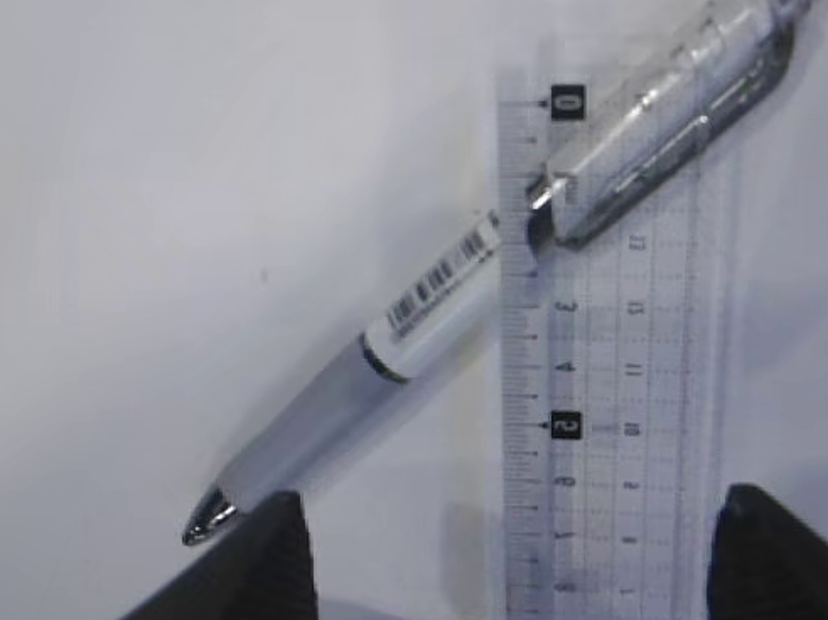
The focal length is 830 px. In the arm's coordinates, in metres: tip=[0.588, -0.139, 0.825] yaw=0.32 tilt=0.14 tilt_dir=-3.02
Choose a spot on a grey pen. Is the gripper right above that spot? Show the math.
Grey pen: pixel (722, 63)
Spot straight below the gripper: (519, 443)
Offset right in the image: about 0.029 m
Offset up in the image: about 0.061 m
Image right, in the arm's axes = (cos(yaw), sin(yaw)) = (cos(0.32), sin(0.32)) = (0.949, 0.315)
Image up, in the arm's axes = (-sin(yaw), cos(yaw)) = (-0.315, 0.949)
Move = offset right * image right + offset up * image up = 0.029 * (0.949, 0.315) + 0.061 * (-0.315, 0.949) = (0.008, 0.067) m
Target = tip + move = (0.588, -0.139) + (0.008, 0.067) = (0.596, -0.072) m
Distance to move = sqrt(0.008^2 + 0.067^2) = 0.067 m
Lined up (within 0.02 m)? 0.067 >= 0.02, so no
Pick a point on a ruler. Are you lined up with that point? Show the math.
Ruler: pixel (614, 324)
Spot straight below the gripper: (519, 443)
Offset right in the image: about 0.015 m
Offset up in the image: about 0.020 m
Image right, in the arm's axes = (cos(yaw), sin(yaw)) = (cos(0.32), sin(0.32)) = (0.949, 0.315)
Image up, in the arm's axes = (-sin(yaw), cos(yaw)) = (-0.315, 0.949)
Move = offset right * image right + offset up * image up = 0.015 * (0.949, 0.315) + 0.020 * (-0.315, 0.949) = (0.008, 0.024) m
Target = tip + move = (0.588, -0.139) + (0.008, 0.024) = (0.596, -0.115) m
Distance to move = sqrt(0.008^2 + 0.024^2) = 0.025 m
Lined up (within 0.02 m)? 0.025 >= 0.02, so no
